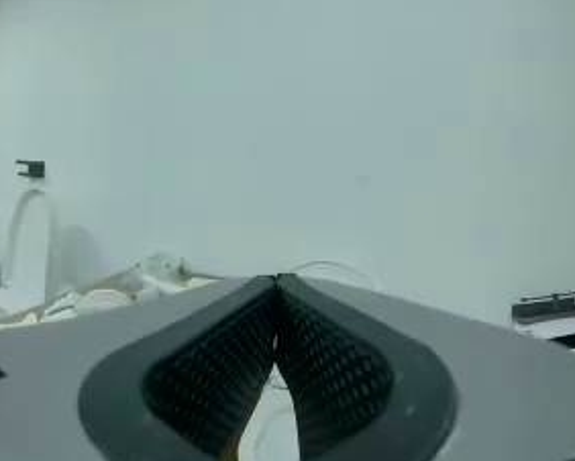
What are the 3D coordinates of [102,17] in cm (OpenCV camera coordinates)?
(-99.6, -105.3, 119.2)

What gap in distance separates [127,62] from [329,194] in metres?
1.13

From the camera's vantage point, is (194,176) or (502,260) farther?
(194,176)

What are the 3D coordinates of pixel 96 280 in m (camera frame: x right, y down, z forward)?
(-0.943, 0.300, 1.464)

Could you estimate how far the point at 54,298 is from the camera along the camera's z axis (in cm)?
126.7

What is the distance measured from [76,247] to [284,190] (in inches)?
45.57

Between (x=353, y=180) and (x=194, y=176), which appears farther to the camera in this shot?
(x=194, y=176)

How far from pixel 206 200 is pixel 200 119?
33.8 cm

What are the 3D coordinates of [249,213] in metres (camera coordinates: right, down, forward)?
(-0.145, -0.064, 1.205)

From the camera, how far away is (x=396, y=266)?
1.12m

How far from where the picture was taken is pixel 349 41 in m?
0.98

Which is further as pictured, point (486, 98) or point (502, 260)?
point (502, 260)

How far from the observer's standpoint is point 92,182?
1.37 m

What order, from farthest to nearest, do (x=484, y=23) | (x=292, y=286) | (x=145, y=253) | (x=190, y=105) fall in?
(x=145, y=253) > (x=190, y=105) > (x=484, y=23) > (x=292, y=286)

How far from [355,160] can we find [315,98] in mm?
273

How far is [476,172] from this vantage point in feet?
3.25

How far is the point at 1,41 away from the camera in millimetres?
1423

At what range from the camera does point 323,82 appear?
1037mm

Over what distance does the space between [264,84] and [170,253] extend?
2.682 feet

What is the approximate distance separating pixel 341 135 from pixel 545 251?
0.88 m

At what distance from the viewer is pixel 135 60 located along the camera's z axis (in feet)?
3.92

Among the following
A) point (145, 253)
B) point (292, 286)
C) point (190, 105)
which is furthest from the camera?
point (145, 253)

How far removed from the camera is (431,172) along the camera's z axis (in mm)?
1025
